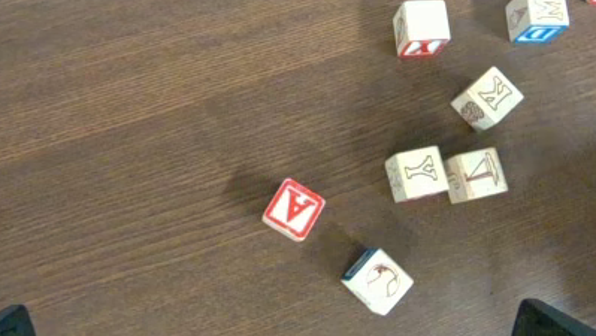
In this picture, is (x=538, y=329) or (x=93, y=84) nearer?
(x=538, y=329)

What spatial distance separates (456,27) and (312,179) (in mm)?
169

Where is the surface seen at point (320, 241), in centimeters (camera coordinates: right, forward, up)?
(1.5, 33.9, -5.1)

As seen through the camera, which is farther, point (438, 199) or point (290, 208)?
point (438, 199)

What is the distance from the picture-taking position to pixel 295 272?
333 mm

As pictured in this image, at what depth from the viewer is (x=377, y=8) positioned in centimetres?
38.0

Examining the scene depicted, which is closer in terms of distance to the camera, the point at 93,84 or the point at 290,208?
the point at 290,208

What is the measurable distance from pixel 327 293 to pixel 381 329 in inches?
1.70

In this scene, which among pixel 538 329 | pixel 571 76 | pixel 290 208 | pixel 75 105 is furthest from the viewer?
pixel 571 76

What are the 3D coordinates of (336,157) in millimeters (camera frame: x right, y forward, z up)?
(28, 353, 8)

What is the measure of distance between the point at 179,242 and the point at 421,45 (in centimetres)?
22.2

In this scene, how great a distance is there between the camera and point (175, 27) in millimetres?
360

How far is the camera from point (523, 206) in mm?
359

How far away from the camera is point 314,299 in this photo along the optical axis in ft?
1.085

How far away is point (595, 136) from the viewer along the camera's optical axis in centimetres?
37.7

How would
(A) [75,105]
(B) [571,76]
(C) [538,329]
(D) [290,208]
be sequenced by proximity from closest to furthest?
(C) [538,329], (D) [290,208], (A) [75,105], (B) [571,76]

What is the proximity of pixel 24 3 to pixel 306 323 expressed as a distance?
1.022ft

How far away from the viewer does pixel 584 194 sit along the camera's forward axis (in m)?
0.366

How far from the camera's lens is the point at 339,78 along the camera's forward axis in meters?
0.365

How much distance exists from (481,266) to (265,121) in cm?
18.5

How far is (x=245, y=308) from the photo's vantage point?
0.325m

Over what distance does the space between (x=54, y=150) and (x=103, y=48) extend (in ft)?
0.272

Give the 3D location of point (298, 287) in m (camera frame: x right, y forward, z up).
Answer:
(0.000, 0.331, -0.081)
